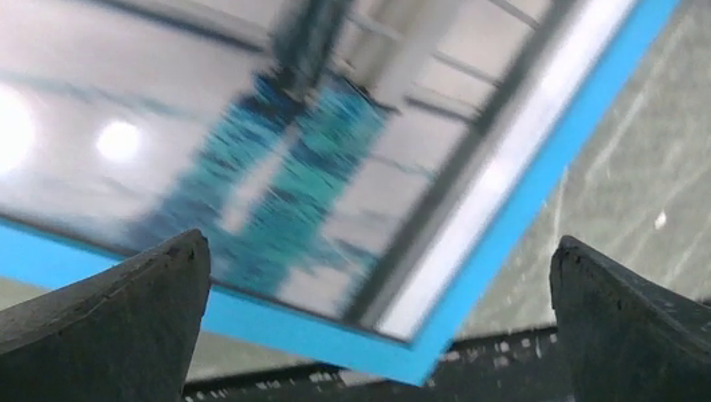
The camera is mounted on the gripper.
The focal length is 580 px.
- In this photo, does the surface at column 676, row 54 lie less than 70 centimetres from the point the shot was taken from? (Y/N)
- Y
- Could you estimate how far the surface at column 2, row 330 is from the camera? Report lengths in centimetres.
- 9 centimetres
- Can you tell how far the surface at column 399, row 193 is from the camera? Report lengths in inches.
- 11 inches
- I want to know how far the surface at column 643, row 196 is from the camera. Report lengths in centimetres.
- 35 centimetres
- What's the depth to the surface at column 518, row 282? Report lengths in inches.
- 14 inches
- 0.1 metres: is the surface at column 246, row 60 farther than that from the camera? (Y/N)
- Y
